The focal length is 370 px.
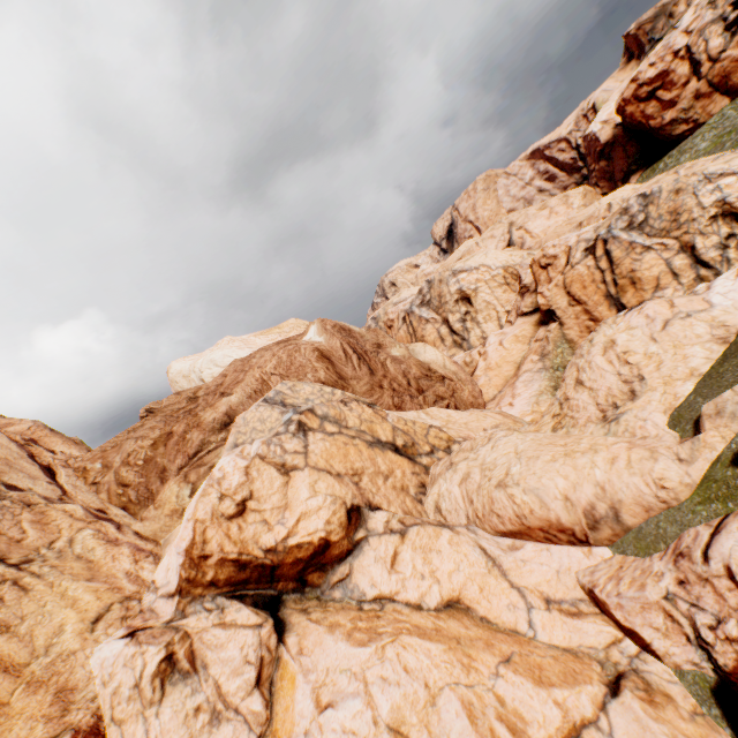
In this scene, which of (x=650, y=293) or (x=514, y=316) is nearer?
(x=650, y=293)

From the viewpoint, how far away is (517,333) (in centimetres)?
3141

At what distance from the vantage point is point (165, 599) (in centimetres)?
955

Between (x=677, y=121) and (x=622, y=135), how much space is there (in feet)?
35.7

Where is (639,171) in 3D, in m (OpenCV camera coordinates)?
(41.79, -30.57, 57.03)

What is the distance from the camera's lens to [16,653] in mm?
7844

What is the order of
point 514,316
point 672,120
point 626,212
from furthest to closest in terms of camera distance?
1. point 672,120
2. point 514,316
3. point 626,212

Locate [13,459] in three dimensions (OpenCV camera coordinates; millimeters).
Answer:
(-14002, 3563, 14523)

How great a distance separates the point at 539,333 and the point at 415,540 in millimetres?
23833

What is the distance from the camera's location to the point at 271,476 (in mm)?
10977

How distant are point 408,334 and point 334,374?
33.6 meters

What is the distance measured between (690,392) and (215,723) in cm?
1247

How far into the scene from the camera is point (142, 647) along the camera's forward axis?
818 cm

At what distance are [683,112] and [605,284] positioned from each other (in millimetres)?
44763

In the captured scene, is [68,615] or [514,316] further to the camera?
[514,316]

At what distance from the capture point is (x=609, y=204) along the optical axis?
36.8m

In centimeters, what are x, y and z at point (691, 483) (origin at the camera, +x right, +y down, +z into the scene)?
(624, 222, 714)

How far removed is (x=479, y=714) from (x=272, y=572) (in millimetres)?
5559

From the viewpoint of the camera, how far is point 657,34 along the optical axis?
59250 mm

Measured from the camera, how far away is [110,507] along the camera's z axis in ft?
49.9

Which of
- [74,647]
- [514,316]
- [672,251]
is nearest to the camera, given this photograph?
[74,647]

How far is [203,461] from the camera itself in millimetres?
15070

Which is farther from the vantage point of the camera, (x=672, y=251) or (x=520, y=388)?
(x=520, y=388)
